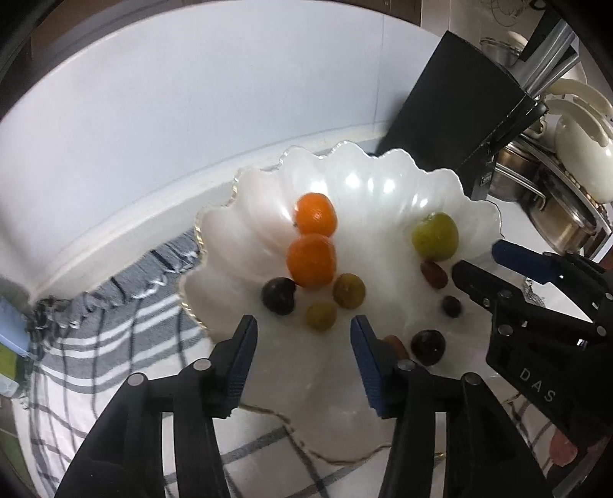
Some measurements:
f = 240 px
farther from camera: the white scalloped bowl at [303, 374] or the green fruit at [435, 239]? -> green fruit
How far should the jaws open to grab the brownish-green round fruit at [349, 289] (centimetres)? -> 2.6
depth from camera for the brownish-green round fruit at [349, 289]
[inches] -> 6.9
